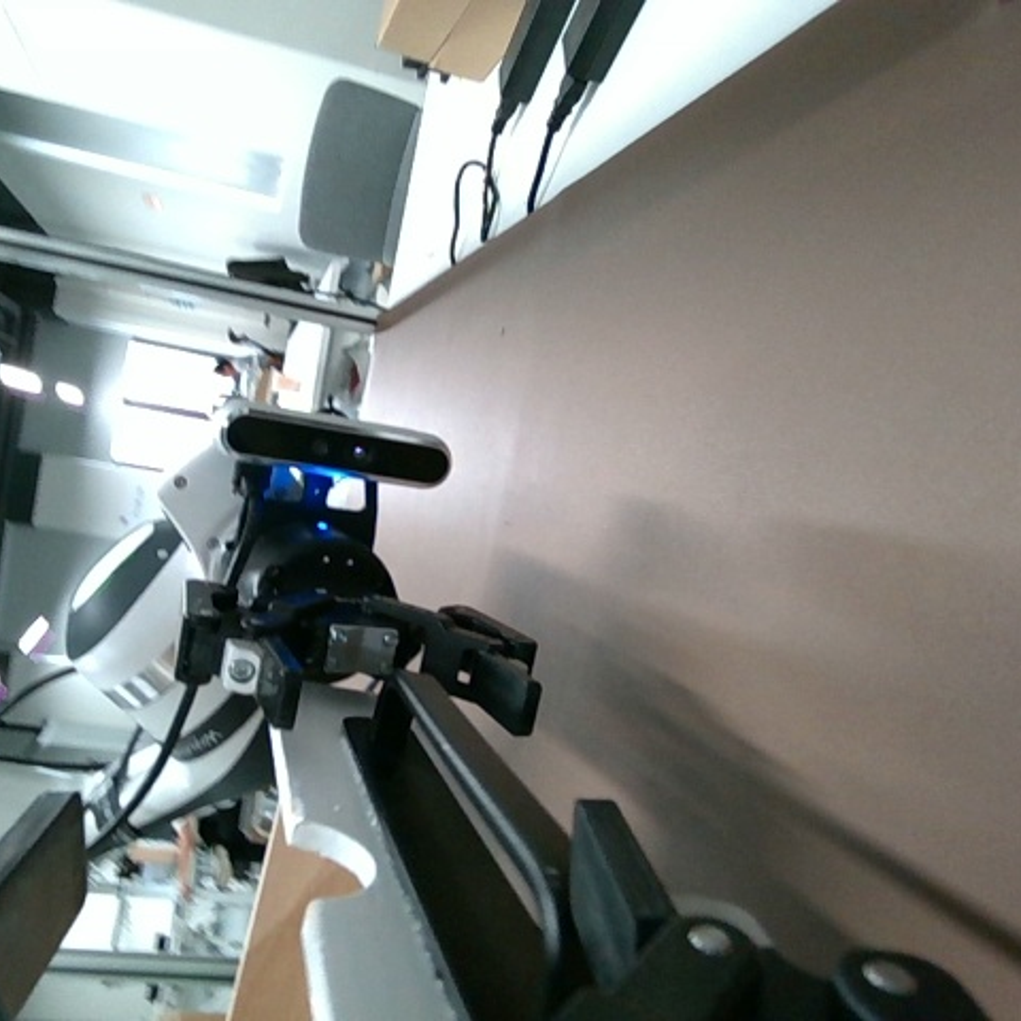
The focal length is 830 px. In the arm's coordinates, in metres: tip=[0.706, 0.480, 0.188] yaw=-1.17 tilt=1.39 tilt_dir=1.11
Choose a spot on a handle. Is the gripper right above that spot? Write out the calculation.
Handle: at (494, 779)
Going straight down, the gripper lands at: (492, 827)
Error right in the image ≈ -0.005 m
Error up in the image ≈ 0.014 m
Image right, in the arm's axes = (cos(yaw), sin(yaw)) = (cos(-1.17), sin(-1.17)) = (0.390, -0.921)
Image up, in the arm's axes = (-sin(yaw), cos(yaw)) = (0.921, 0.390)
Move = error right · image right + error up · image up = -0.005 · (0.390, -0.921) + 0.014 · (0.921, 0.390) = (0.011, 0.010) m
New position = tip + move = (0.706, 0.480) + (0.011, 0.010) = (0.717, 0.490) m
Length of the move = √(0.011² + 0.010²) = 0.015 m
Lined up (within 0.02 m)? 0.015 < 0.02, so yes
